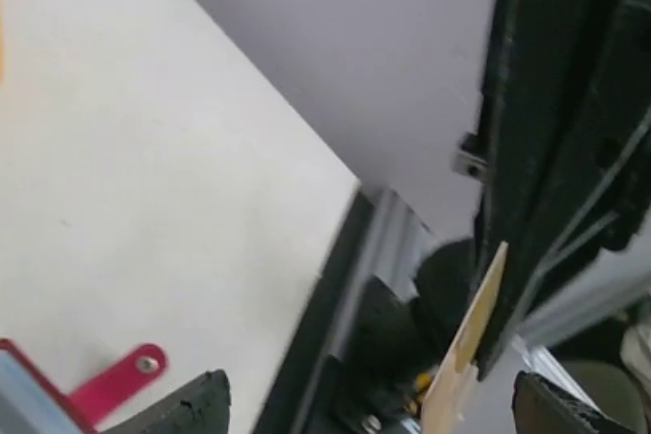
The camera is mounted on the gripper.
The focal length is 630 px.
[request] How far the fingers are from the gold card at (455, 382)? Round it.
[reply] About 6 centimeters
